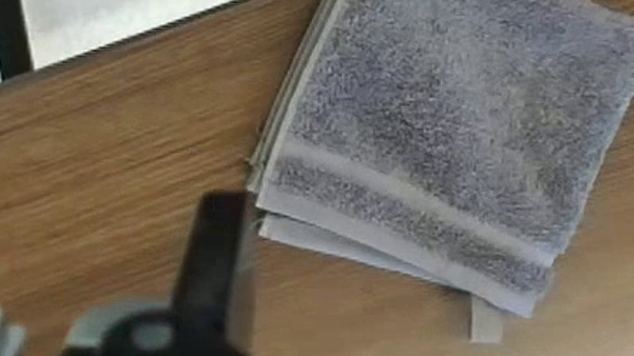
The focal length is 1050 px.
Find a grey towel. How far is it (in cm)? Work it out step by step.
Location: (467, 70)
Edges: (302, 45), (593, 177)
Size in pixels = √((593 - 302)² + (177 - 45)²) = 320 px
True size ≈ 18.1 cm
Distance from the camera = focal length × true size / size in pixels = 1050 × 18.1 / 320 = 59.4 cm
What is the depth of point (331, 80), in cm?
54.1
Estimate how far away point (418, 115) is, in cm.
55.7
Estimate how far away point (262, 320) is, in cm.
59.6
